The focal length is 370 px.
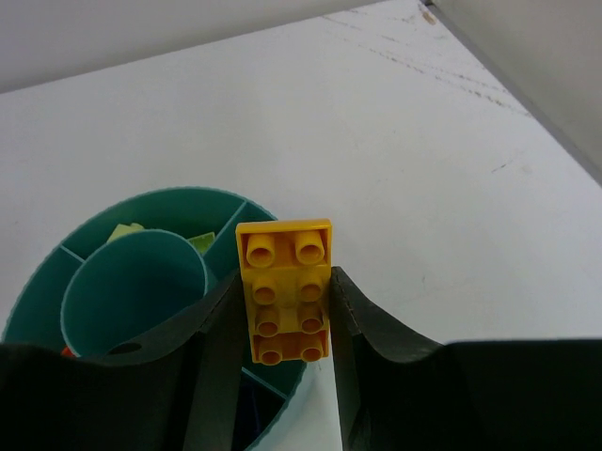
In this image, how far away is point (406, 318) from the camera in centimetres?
26.0

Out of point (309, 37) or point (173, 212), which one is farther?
point (309, 37)

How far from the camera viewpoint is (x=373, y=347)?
0.231 feet

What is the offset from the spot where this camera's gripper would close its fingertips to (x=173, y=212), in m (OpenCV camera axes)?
(-0.075, -0.029, 0.080)

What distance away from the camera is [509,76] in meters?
0.400

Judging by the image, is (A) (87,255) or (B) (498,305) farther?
(B) (498,305)

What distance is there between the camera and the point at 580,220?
0.959 ft

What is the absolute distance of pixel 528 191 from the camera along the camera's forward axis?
1.016 ft

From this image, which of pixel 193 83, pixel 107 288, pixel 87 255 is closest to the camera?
pixel 107 288

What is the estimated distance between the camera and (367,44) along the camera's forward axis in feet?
1.407

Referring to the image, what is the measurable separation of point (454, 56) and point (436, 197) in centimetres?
19.9

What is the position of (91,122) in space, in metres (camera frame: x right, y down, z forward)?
(-0.221, -0.111, 0.385)

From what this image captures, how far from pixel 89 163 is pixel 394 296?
0.306 metres

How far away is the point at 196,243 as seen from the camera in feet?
0.789

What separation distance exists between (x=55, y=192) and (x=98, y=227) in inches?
6.78

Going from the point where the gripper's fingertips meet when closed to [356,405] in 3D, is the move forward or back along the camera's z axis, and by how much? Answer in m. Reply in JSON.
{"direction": "back", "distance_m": 0.075}

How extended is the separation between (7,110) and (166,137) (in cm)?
19.5

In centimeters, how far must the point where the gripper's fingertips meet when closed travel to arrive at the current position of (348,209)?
17.1

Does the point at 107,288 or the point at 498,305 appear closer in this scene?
the point at 107,288

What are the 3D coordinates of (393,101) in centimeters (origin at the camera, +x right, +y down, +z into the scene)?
(9.2, -12.8, 37.6)

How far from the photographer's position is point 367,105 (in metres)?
0.375

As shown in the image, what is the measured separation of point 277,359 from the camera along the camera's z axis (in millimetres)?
144

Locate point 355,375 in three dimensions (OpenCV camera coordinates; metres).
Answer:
(0.011, 0.030, 0.075)

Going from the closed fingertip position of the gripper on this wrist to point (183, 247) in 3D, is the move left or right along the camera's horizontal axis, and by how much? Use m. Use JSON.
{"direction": "left", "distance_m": 0.050}

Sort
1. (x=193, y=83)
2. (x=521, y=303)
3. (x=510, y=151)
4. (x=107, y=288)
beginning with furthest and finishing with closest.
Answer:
(x=193, y=83) > (x=510, y=151) > (x=521, y=303) > (x=107, y=288)

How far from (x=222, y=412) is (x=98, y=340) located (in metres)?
0.103

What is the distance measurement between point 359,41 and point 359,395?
0.444 m
